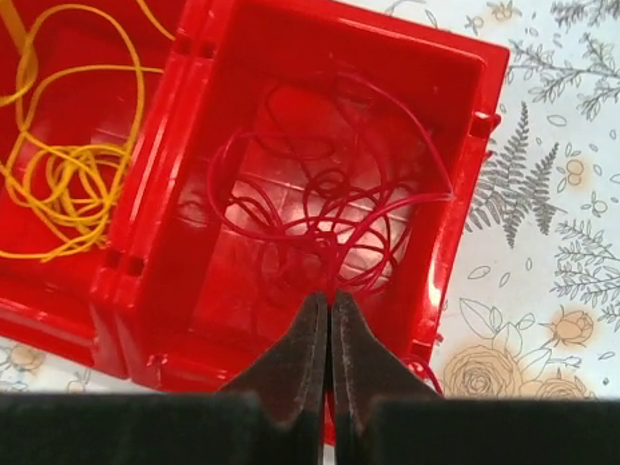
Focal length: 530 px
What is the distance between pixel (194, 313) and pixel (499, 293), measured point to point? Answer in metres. 0.158 metres
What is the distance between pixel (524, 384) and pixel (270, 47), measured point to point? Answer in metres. 0.207 metres
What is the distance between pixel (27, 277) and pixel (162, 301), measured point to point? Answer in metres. 0.104 metres
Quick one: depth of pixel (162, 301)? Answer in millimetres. 225 millimetres
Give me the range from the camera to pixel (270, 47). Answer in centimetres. 24.1 centimetres
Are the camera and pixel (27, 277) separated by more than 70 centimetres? no
